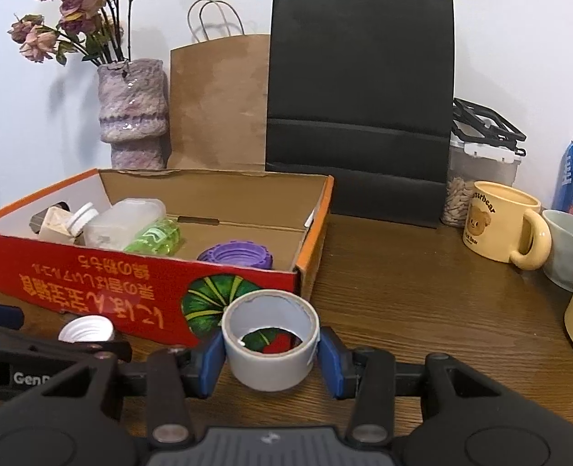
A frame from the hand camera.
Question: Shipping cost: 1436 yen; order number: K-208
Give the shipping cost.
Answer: 1436 yen

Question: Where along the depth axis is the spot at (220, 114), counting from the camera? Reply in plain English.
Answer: 526 mm from the camera.

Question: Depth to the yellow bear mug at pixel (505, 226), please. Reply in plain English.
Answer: Roughly 337 mm.

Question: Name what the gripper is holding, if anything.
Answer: A white ring-shaped roll

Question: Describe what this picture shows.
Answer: A black gripper is in front of a red cardboard box of small items on a dark wooden table, with a vase of flowers, a paper bag, a jar and mugs around it.

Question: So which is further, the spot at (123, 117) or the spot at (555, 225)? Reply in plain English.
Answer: That would be the spot at (123, 117).

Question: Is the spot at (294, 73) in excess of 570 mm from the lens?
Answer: No.

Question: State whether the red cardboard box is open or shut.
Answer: Open

